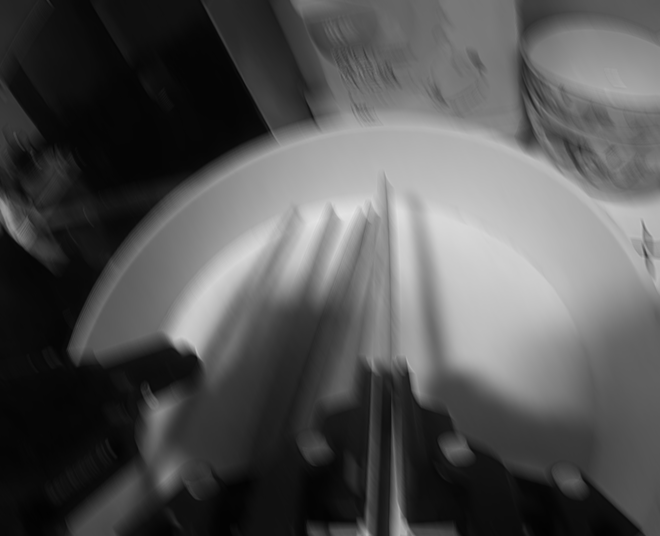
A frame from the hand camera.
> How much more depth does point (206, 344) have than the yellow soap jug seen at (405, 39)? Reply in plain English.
The depth of point (206, 344) minus the depth of the yellow soap jug seen at (405, 39) comes out to 3.3 centimetres.
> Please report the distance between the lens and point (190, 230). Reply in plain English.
Point (190, 230) sits 23.3 centimetres from the camera.
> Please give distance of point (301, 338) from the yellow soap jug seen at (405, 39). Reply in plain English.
The real-world distance between point (301, 338) and the yellow soap jug seen at (405, 39) is approximately 18.5 centimetres.
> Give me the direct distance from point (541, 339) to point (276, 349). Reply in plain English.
The straight-line distance between point (541, 339) and point (276, 349) is 13.7 centimetres.
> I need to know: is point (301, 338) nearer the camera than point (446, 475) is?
no
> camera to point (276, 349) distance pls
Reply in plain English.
Along the camera's viewing axis, point (276, 349) is 19.6 centimetres out.
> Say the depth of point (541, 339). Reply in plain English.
The depth at point (541, 339) is 14.7 centimetres.
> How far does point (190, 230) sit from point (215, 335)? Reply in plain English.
As the crow flies, point (215, 335) to point (190, 230) is 7.2 centimetres.
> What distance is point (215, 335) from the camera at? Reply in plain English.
Seen from the camera, point (215, 335) lies at a depth of 22.0 centimetres.
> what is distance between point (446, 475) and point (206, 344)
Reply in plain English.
distance from point (446, 475) to point (206, 344) is roughly 18.5 centimetres
